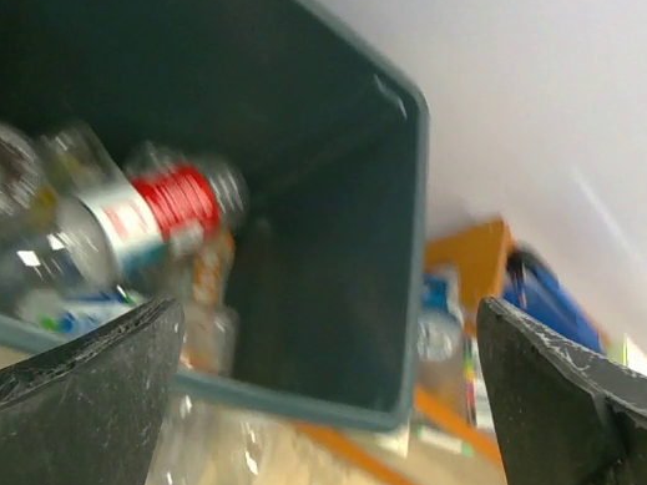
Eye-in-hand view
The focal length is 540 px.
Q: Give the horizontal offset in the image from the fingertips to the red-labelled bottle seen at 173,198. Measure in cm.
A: Left: 12.2 centimeters
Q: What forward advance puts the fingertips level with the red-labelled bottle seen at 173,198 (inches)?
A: Around 7.3 inches
